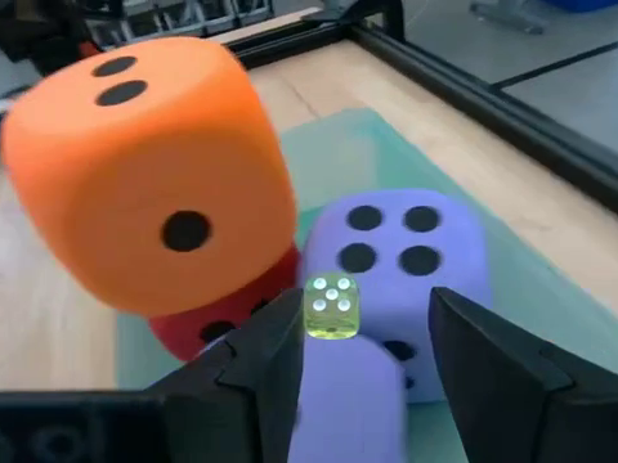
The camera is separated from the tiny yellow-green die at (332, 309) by 0.107 metres.
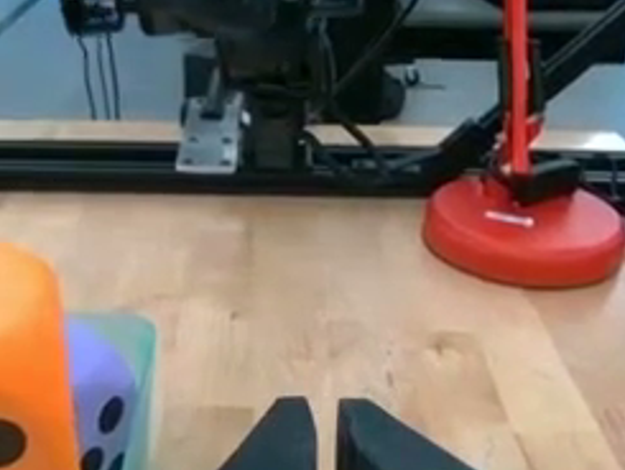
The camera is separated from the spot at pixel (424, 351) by 0.508 metres.
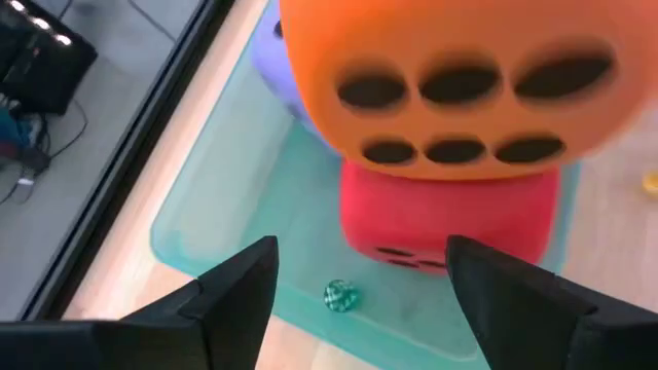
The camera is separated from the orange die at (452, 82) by 0.068 metres.
